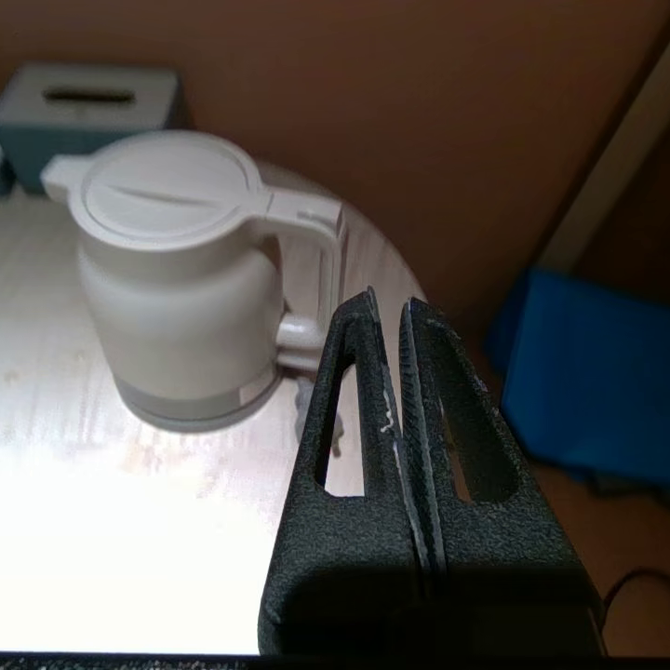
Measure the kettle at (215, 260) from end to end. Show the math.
True span ≈ 20.8 cm
Edge pixels: (170, 132), (265, 400)
Span in the image = sqrt((265 - 170)^2 + (400 - 132)^2) = 284 px
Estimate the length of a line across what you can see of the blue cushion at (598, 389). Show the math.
True span ≈ 23.7 cm
Edge pixels: (575, 467), (626, 297)
Span in the image = sqrt((626 - 575)^2 + (467 - 297)^2) = 177 px
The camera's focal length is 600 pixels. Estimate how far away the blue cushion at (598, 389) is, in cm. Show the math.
Depth = focal length * true span / span in the image = 600 * 23.7 / 177 = 80.3 cm
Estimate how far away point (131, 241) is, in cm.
34.4
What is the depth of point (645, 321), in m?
0.797
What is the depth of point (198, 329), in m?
0.379
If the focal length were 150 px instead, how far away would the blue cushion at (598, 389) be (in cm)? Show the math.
Depth = focal length * true span / span in the image = 150 * 23.7 / 177 = 20.1 cm
